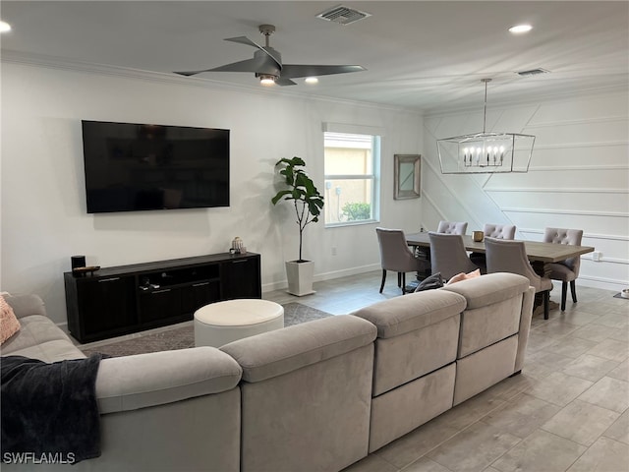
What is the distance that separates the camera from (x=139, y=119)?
4.62 meters

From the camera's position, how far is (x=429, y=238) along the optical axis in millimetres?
5047

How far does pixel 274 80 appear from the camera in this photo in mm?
3207

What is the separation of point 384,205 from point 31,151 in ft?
16.2

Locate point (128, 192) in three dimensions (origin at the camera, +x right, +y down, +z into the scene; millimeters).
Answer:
(-1885, -443, 4508)

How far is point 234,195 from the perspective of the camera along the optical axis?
5.43 m

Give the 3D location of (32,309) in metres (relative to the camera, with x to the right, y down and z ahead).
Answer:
(-2.06, 0.54, 3.26)

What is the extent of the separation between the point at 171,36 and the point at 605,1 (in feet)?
9.91

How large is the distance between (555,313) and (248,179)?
12.6ft

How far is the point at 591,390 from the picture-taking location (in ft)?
10.0

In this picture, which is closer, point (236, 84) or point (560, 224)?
point (236, 84)

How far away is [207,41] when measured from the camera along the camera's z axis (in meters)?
3.58

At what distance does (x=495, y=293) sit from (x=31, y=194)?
13.1ft

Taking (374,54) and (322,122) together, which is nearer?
(374,54)

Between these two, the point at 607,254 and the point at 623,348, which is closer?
the point at 623,348

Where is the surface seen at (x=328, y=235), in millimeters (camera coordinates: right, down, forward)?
(210, -7, 6551)

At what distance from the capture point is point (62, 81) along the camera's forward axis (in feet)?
13.6

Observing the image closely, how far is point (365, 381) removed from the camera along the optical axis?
2.17 meters

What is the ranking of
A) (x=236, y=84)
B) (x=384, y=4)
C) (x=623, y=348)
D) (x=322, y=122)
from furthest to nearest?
(x=322, y=122) > (x=236, y=84) > (x=623, y=348) > (x=384, y=4)

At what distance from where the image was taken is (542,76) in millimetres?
4996

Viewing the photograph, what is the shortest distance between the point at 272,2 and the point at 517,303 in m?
2.56

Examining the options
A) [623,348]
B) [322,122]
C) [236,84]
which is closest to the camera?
[623,348]

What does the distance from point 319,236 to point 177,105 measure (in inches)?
104
